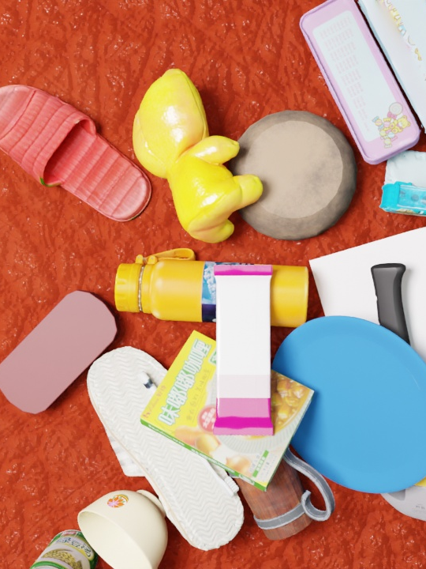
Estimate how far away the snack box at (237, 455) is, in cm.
86.1
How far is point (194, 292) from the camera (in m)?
0.86
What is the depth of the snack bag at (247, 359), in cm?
83.8
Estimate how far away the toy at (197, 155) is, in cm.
86.3
